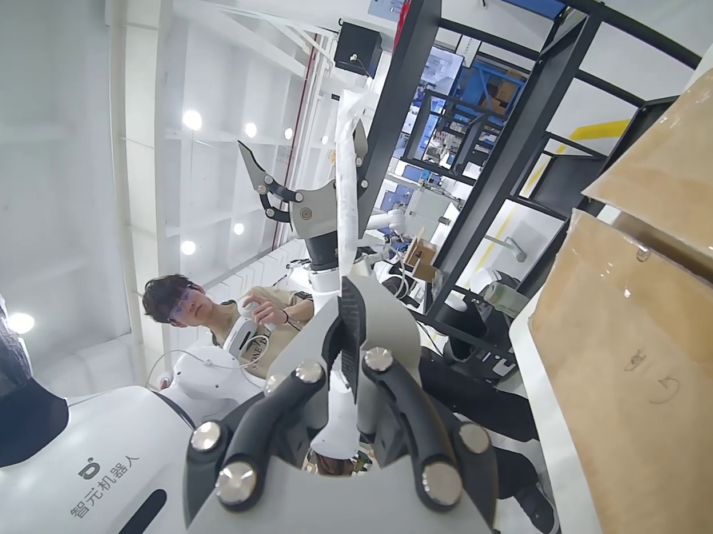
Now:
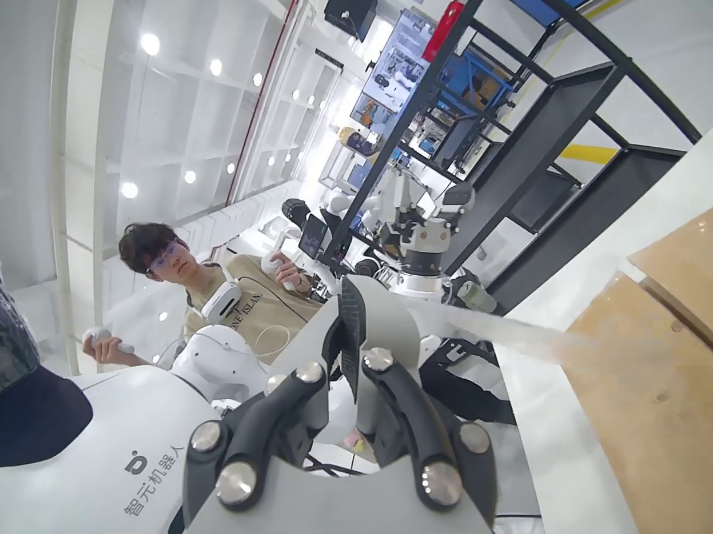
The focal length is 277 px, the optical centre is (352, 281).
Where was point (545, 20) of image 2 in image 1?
[551, 13]
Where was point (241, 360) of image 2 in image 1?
[225, 375]
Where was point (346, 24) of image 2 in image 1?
[356, 66]
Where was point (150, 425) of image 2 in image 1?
[113, 436]
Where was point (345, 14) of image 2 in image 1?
[353, 57]
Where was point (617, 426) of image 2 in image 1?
[590, 415]
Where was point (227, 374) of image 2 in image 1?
[210, 389]
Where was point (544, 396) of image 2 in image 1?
hidden
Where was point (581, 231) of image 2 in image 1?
hidden
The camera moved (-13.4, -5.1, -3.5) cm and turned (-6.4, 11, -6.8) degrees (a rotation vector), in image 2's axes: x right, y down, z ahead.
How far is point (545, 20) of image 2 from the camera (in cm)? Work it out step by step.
Match in image 1: (551, 13)
Lens distortion: too large to triangulate
Estimated depth ~ 264.1 cm
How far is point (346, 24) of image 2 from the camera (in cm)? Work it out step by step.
Match in image 1: (356, 66)
Lens distortion: too large to triangulate
Estimated depth ~ 319.2 cm
